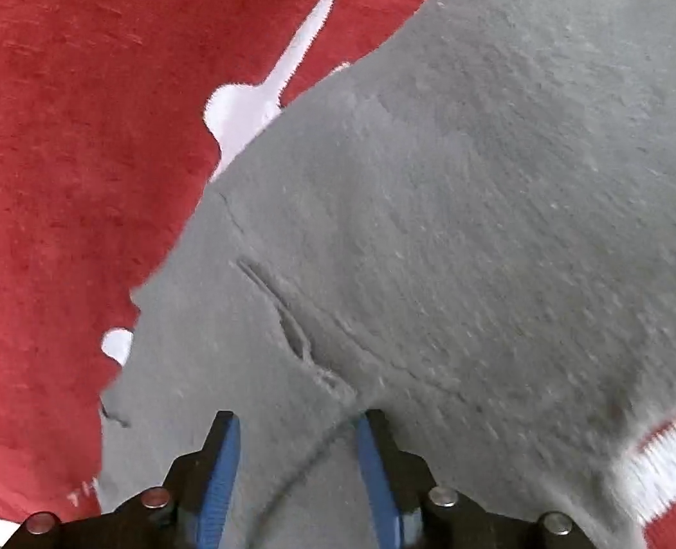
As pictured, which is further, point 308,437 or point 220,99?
point 220,99

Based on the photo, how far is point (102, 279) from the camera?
24.5 cm

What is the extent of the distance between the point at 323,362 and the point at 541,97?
121 mm

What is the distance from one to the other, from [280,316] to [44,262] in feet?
0.576

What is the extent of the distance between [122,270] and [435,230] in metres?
0.222

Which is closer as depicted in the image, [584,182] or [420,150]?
[584,182]

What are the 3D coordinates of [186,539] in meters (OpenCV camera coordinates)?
(-0.030, 0.053, 0.062)

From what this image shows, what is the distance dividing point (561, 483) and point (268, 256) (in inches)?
5.72

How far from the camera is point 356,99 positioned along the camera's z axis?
15.7cm

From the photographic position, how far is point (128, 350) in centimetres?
29.1

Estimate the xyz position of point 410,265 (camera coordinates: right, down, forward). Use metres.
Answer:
(0.024, -0.003, 0.130)

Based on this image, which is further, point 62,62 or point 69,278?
point 69,278

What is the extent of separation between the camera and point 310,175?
6.56 inches

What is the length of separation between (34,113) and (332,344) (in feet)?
0.639

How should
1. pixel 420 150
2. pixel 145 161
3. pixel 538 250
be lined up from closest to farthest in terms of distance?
pixel 538 250, pixel 420 150, pixel 145 161

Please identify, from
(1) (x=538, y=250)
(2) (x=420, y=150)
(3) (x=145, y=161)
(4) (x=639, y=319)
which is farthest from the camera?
(3) (x=145, y=161)

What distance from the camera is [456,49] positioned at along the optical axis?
0.428ft

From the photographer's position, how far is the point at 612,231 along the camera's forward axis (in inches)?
3.64

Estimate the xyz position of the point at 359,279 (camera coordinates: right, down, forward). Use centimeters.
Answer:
(0.8, 0.2, 14.2)

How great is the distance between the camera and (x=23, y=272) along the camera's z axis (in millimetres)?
199

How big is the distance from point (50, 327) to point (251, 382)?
0.188 meters

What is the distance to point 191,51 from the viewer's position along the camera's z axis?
0.189 metres

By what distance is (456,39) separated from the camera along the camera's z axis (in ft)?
0.429
